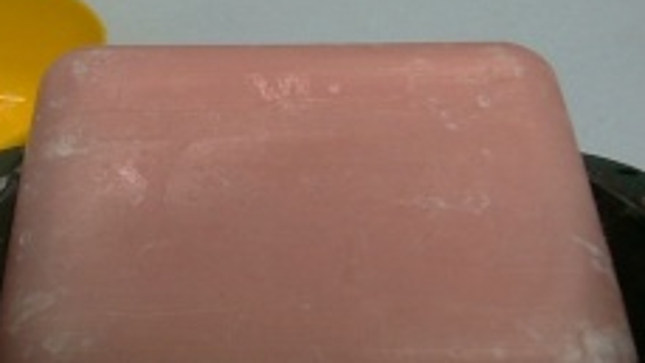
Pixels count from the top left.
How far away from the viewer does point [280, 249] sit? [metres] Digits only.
0.072
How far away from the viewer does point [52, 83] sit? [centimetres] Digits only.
7.8
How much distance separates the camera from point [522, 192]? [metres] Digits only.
0.079
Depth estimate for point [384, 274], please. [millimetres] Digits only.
73
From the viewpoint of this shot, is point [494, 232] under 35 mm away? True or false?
False.
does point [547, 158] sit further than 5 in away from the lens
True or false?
False.
